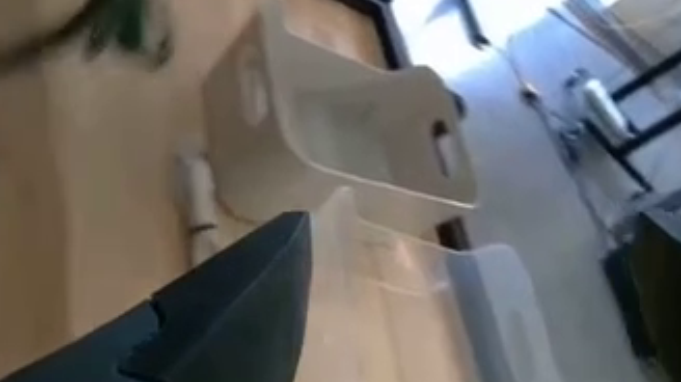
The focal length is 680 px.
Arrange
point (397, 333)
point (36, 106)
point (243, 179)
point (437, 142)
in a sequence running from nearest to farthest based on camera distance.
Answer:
1. point (36, 106)
2. point (243, 179)
3. point (397, 333)
4. point (437, 142)

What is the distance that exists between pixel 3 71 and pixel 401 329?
0.31 metres

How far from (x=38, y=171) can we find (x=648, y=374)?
2.85 m

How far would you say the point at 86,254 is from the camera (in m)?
0.37

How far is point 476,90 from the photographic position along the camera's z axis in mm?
2940

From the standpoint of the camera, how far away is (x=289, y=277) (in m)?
0.09

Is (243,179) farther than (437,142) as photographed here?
No

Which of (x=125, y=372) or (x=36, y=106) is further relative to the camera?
(x=36, y=106)

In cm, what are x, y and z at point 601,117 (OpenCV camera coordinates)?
(138.8, -38.8, 343.6)

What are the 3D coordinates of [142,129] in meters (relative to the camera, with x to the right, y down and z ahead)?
(-0.122, -0.039, 0.434)

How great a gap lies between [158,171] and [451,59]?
103.97 inches

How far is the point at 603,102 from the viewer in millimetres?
3462

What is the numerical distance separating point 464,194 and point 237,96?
0.19 meters

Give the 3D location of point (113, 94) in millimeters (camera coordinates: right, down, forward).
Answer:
(-139, -61, 431)

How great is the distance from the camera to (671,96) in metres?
3.68

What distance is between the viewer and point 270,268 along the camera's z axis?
0.09 meters

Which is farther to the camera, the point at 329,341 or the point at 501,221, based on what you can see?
the point at 501,221

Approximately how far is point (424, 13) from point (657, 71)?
1551 mm

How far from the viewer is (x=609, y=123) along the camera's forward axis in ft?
11.20

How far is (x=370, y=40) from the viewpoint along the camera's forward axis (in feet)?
2.25

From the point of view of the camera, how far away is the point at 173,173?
43.4 cm

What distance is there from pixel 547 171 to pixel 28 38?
9.311 feet

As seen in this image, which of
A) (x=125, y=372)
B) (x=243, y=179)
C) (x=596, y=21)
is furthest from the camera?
(x=596, y=21)
